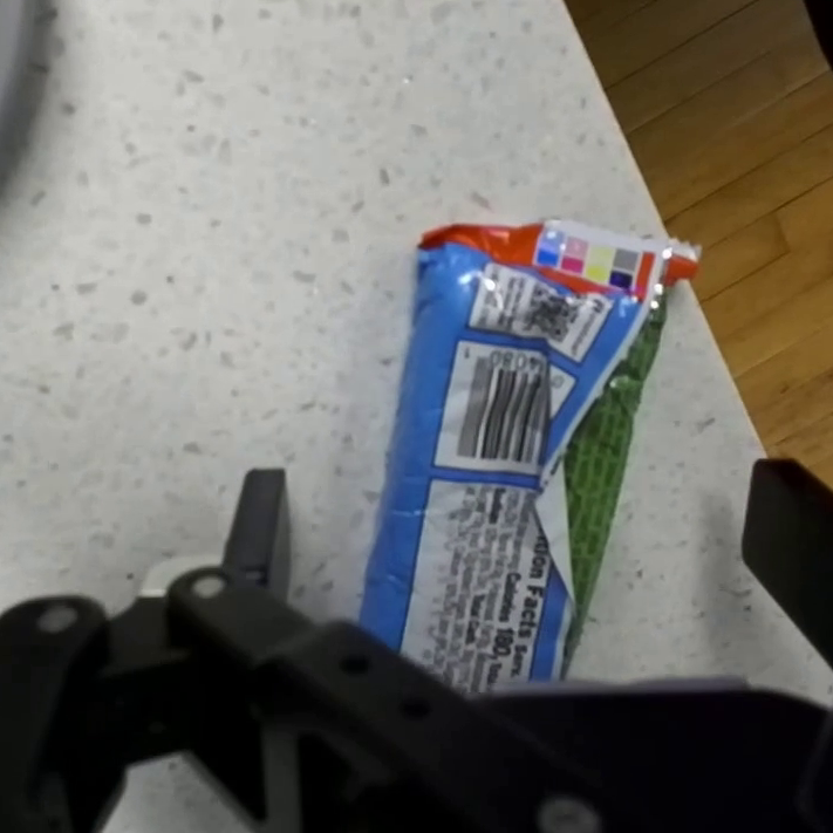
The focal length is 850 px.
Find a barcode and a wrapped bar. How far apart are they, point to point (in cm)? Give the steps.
Barcode: at (504, 404), depth ≈ 15.3 cm
Wrapped bar: at (497, 470), depth ≈ 15.7 cm
Offset in the image plane ≈ 1.2 cm
Depth offset = 15.7 − 15.3 = 0.4 cm
Distance = √(offset in the image plane² + depth offset²) = √(1.2² + 0.4²) = 1.3 cm
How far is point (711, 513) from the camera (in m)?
0.185
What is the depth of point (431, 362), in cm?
15.3
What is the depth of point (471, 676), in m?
0.167
